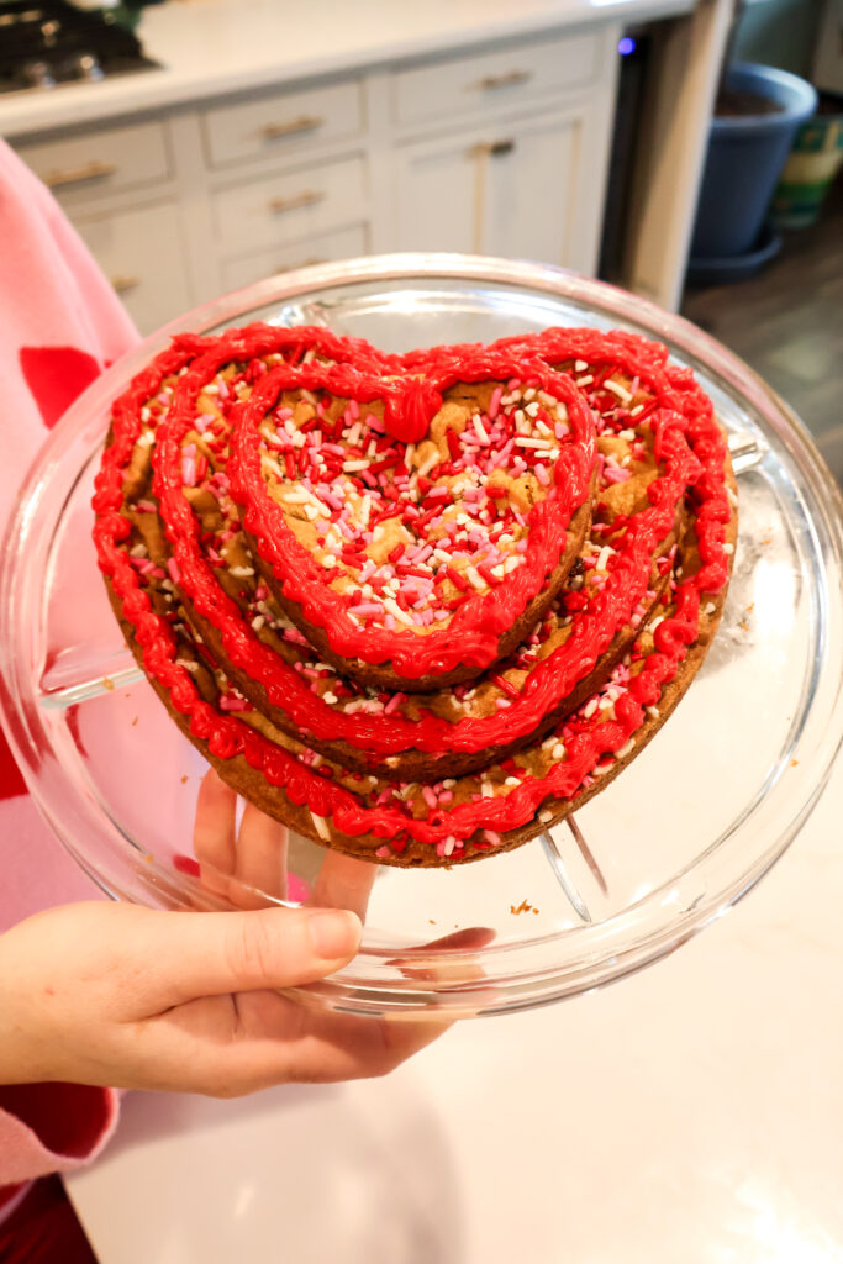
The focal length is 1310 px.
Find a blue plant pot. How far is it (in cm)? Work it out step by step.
Position in the image: (747, 162)
Endpoints: (709, 258), (783, 70)
Size in pixels = √((783 − 709)² + (258 − 70)²) = 202 px
True size ≈ 43.3 cm
Distance = focal length × true size ÷ size in pixels = 1310 × 43.3 ÷ 202 = 280.8 cm
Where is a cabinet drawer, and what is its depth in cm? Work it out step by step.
Position in the image: (493, 79)
Endpoints: (391, 101), (596, 56)
Size in pixels = √((596 − 391)² + (101 − 56)²) = 210 px
True size ≈ 34.1 cm
Distance = focal length × true size ÷ size in pixels = 1310 × 34.1 ÷ 210 = 212.7 cm
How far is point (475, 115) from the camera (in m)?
2.148
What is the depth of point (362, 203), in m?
2.141
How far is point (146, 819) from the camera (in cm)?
105.6
